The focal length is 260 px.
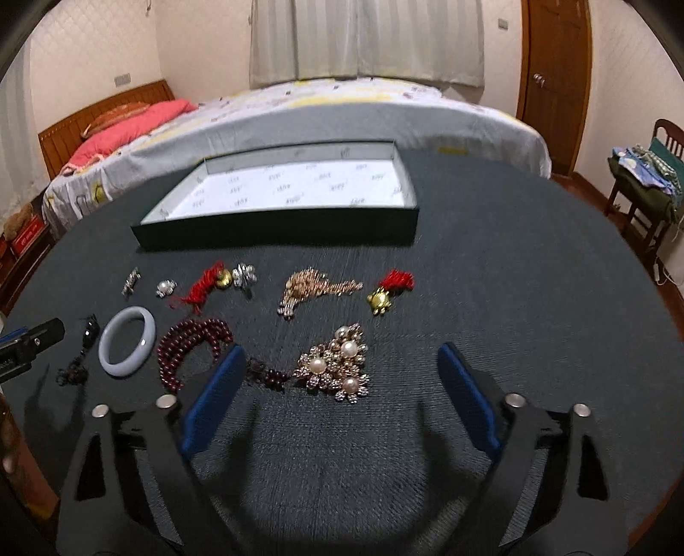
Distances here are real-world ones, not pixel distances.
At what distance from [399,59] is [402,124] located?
1.41 metres

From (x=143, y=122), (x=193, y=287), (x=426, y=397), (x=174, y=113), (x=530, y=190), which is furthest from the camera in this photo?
(x=174, y=113)

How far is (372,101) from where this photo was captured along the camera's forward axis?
1.548ft

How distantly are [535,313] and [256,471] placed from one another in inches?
8.76

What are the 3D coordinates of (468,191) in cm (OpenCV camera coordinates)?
(17.4, -11.7, 32.2)

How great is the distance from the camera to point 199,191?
363 millimetres

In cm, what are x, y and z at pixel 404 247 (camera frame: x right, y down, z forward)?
(5.6, -2.6, 23.3)

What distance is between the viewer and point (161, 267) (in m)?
0.24

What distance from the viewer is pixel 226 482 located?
0.333ft

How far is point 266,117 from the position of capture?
50.7 cm

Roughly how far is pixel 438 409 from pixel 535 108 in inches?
94.43

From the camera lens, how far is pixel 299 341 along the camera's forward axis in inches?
6.70

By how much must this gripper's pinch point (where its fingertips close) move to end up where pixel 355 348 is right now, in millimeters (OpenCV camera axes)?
(6, 4, 15)

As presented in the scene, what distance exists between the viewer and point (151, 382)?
0.14 m

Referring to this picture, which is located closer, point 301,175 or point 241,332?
point 241,332

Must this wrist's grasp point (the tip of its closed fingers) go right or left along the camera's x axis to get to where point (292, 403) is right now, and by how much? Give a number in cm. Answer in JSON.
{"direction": "left", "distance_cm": 3.0}

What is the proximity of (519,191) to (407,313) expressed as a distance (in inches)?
12.36

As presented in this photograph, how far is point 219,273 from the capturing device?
20.8 cm

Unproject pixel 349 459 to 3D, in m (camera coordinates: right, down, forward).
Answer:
(0.004, 0.096, 0.114)

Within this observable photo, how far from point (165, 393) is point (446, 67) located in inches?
82.01

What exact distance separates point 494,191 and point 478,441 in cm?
36.0

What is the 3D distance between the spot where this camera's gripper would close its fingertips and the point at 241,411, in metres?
0.08

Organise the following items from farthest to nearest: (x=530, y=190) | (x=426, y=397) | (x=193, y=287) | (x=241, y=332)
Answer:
(x=530, y=190)
(x=193, y=287)
(x=241, y=332)
(x=426, y=397)

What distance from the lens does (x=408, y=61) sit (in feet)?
4.24

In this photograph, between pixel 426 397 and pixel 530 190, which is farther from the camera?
pixel 530 190

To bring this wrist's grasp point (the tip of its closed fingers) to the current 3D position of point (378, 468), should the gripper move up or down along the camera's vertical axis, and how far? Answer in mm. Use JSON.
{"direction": "down", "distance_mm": 63}

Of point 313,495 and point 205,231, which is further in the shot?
point 205,231
